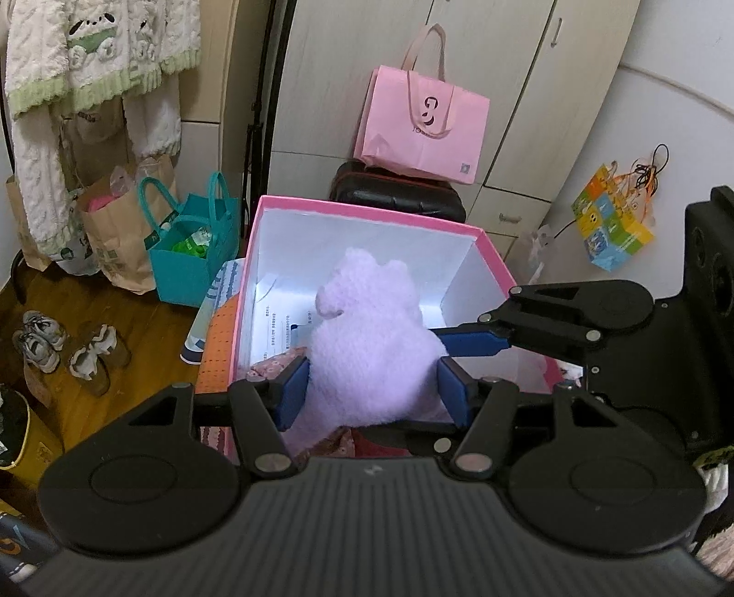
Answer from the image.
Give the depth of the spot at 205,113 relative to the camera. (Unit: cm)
87.5 centimeters
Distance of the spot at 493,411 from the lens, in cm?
8.5 centimeters
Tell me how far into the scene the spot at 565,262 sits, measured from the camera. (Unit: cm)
111.5 centimeters
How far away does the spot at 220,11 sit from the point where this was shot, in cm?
65.4 centimeters
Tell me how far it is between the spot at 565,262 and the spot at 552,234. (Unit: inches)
5.5 inches
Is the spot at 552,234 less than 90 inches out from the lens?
yes
